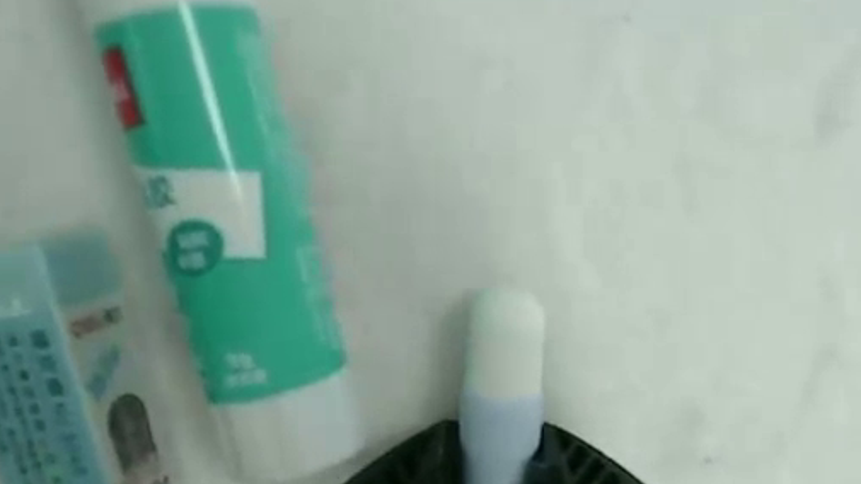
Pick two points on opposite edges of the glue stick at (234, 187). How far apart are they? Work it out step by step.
Physical size ≈ 2.5 cm
Endpoints: (150, 215), (302, 165)
Apparent size = √((302 − 150)² + (215 − 165)²) = 160 px
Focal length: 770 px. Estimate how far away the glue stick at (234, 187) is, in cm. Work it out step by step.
Depth = focal length × physical size / apparent size = 770 × 2.5 / 160 = 12.0 cm
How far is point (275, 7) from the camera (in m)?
0.133
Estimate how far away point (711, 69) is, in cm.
14.3
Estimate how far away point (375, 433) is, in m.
0.155
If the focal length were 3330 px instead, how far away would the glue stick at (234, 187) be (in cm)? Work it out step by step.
Depth = focal length × physical size / apparent size = 3330 × 2.5 / 160 = 52.0 cm
